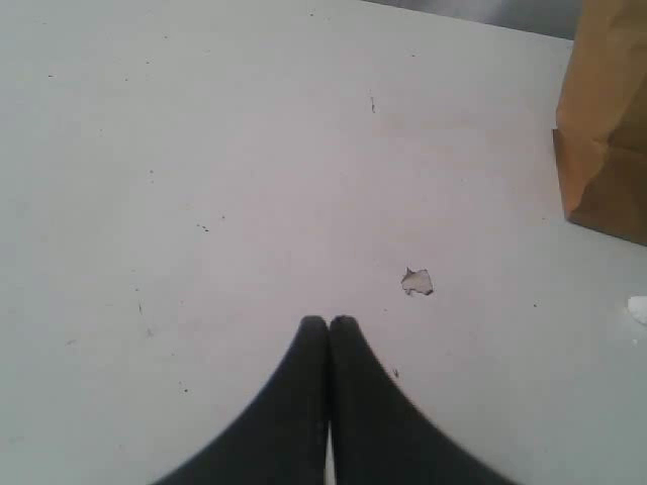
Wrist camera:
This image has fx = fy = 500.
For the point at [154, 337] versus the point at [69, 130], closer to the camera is the point at [154, 337].
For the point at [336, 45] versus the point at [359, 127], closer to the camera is the point at [359, 127].
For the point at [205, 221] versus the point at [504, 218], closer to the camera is the point at [205, 221].
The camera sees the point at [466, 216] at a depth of 37.4 centimetres.
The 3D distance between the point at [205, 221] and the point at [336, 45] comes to 31.0 centimetres.
